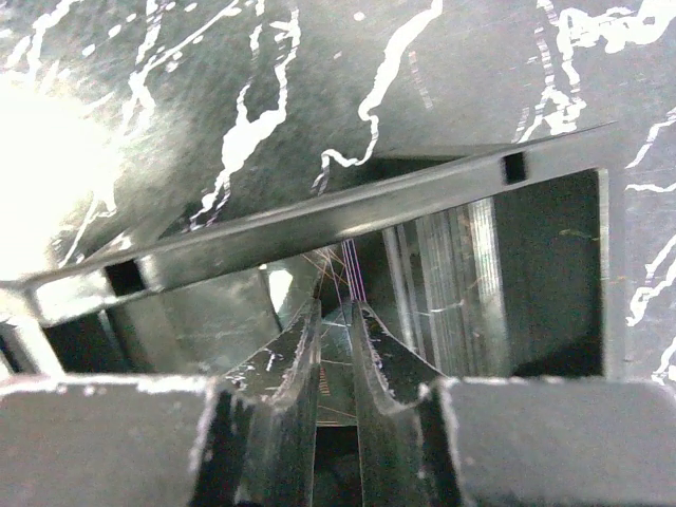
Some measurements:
In this photo, of pixel [660, 87] and pixel [152, 280], the more distant one is pixel [660, 87].
The picture puts pixel [205, 350] at a depth of 16.6cm.
Looking through the camera, pixel [456, 329] is about 18.6cm away.
From the viewpoint of this photo, pixel [388, 31] is 15.9cm away.
In this image, the depth of pixel [98, 307] is roughly 8.2cm.
